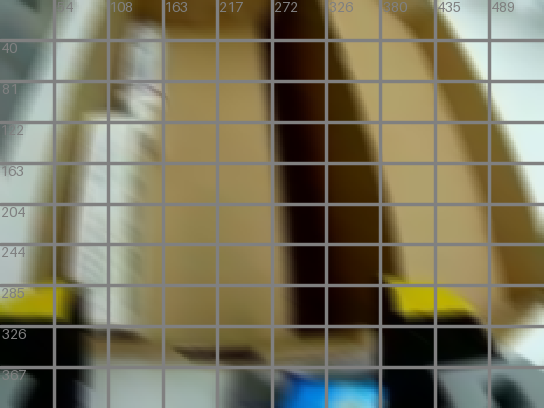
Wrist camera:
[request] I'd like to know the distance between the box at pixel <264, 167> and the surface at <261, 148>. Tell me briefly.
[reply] Roughly 17mm in a straight line.
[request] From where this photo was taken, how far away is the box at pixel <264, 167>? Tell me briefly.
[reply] Around 264mm.
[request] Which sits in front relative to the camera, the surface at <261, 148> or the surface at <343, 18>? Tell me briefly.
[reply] The surface at <343, 18>.
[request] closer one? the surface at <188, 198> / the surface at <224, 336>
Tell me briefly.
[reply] Going with the surface at <224, 336>.
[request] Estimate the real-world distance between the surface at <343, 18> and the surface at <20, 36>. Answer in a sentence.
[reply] I get 293mm.
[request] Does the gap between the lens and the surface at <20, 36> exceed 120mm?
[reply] yes
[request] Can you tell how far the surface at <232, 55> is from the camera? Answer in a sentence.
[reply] I'd say 308mm.
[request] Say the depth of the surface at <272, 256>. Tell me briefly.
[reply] 238mm, roughly.
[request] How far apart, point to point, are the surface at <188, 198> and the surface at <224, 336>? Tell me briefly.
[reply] 94mm
